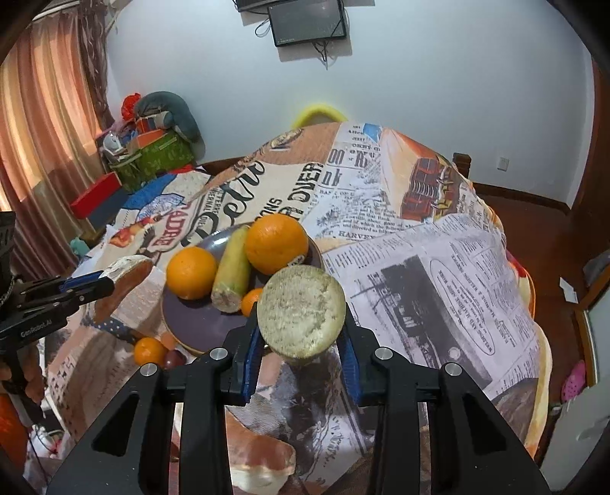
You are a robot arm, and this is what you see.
lens-to-point (321, 342) distance - 0.09m.
depth margin point (302, 102) over point (418, 392) - 1.16m.
farther of point (410, 240) and point (448, 96) - Point (448, 96).
